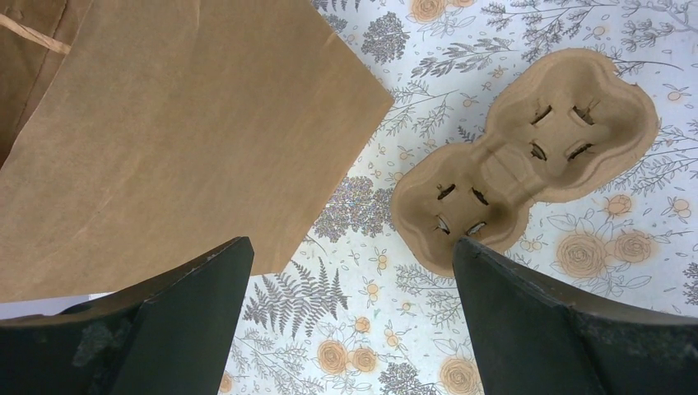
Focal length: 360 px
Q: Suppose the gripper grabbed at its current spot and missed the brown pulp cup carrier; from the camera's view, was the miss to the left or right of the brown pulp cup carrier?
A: Left
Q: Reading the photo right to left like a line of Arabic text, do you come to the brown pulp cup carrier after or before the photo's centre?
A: Before
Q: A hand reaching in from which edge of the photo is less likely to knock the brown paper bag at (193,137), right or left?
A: Right
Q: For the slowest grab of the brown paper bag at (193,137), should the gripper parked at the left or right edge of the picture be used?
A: Right
